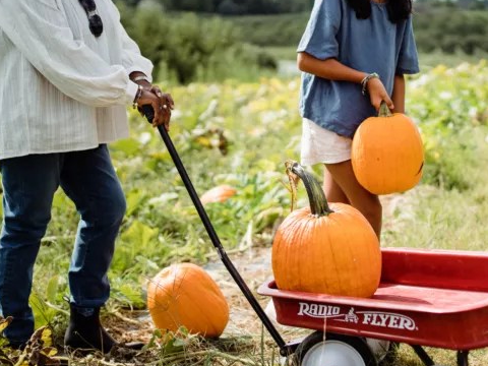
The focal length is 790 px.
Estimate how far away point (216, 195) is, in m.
5.430
